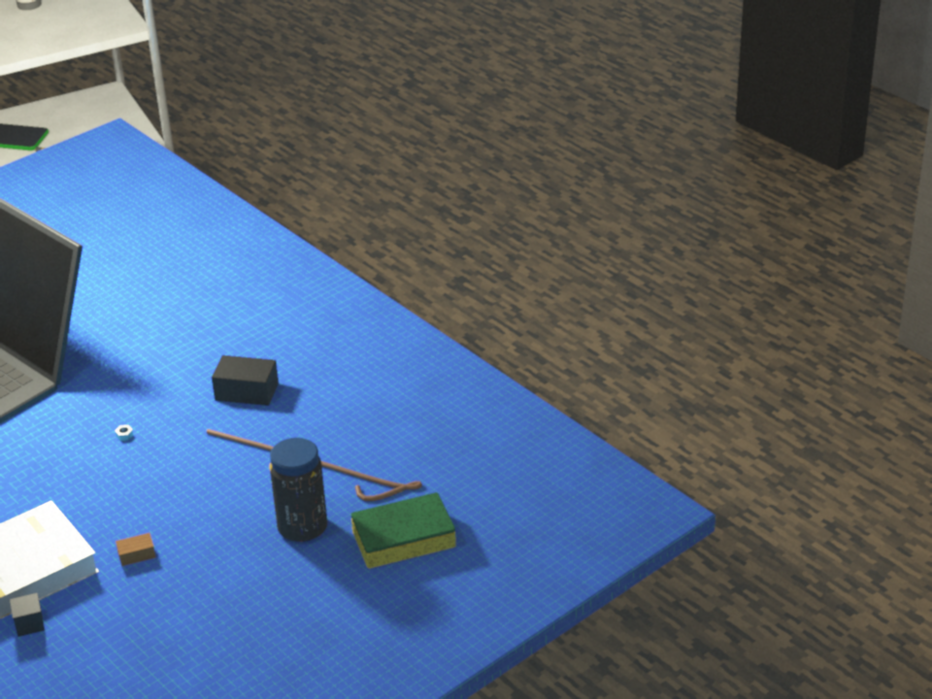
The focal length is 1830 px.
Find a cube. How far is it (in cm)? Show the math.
Position in the image: (27, 615)
Opposite edges: (22, 596), (31, 633)
Apparent size = √((31 - 22)² + (633 - 596)²) = 38 px
Real size ≈ 4.3 cm
Depth = focal length · real size / apparent size = 1830 · 4.3 / 38 = 207.1 cm
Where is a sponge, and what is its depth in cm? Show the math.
Position in the image: (403, 530)
Opposite edges: (357, 541), (450, 518)
Apparent size = √((450 - 357)² + (541 - 518)²) = 96 px
Real size ≈ 11.5 cm
Depth = focal length · real size / apparent size = 1830 · 11.5 / 96 = 219.2 cm
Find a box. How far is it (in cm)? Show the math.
Position in the image: (245, 380)
Opposite edges: (212, 377), (277, 383)
Apparent size = √((277 - 212)² + (383 - 377)²) = 65 px
Real size ≈ 8.7 cm
Depth = focal length · real size / apparent size = 1830 · 8.7 / 65 = 244.9 cm
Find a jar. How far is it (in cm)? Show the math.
Position in the image: (298, 489)
Opposite edges: (292, 438), (303, 541)
Apparent size = √((303 - 292)² + (541 - 438)²) = 104 px
Real size ≈ 12.9 cm
Depth = focal length · real size / apparent size = 1830 · 12.9 / 104 = 227.0 cm
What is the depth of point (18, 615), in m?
2.08
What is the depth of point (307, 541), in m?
2.21
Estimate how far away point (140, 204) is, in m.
2.83
